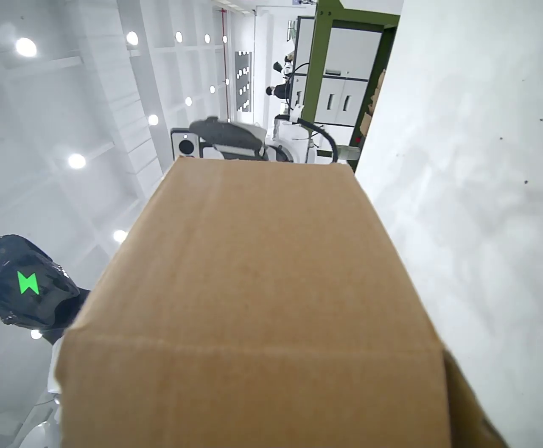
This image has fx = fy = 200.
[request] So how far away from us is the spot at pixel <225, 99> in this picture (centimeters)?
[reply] 627.6 cm
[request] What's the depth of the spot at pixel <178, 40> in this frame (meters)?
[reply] 4.250 m
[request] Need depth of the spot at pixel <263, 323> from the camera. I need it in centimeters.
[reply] 5.1 cm
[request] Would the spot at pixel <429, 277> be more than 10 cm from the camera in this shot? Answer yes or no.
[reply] Yes
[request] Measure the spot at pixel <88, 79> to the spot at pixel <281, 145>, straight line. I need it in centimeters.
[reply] 479.7 cm
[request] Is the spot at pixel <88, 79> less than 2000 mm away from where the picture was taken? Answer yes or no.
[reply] No
